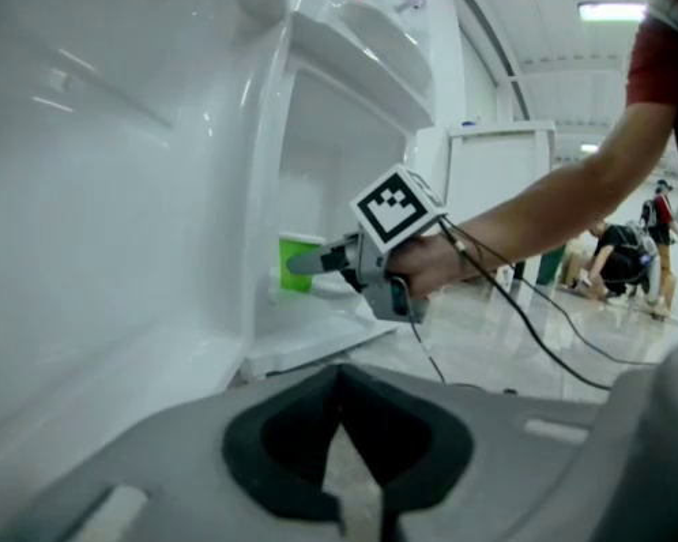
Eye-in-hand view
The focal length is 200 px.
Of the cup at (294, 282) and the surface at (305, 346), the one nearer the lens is the surface at (305, 346).
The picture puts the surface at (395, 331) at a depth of 37.1 cm.
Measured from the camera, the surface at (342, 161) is 41.9 cm away.
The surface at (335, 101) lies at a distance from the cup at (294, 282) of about 26.7 cm.
